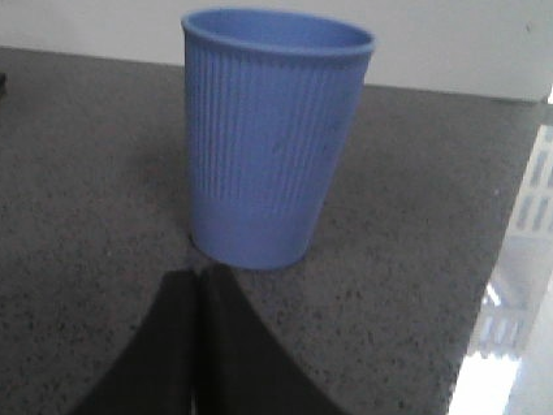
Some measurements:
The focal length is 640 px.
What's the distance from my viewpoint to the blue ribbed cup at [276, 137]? Approximately 24.3 centimeters.
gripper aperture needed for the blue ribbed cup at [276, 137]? Approximately 6.5 centimeters.
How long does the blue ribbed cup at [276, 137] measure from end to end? Approximately 11.8 centimeters.
